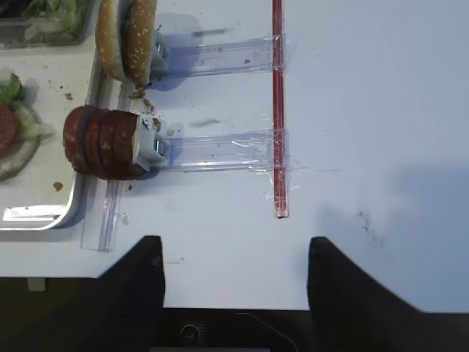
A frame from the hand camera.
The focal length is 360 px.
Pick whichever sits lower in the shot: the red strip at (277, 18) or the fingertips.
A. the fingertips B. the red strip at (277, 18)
A
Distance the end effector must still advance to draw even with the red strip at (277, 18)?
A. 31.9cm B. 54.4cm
A
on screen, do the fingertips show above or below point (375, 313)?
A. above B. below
A
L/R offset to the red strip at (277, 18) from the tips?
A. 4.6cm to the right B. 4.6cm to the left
A
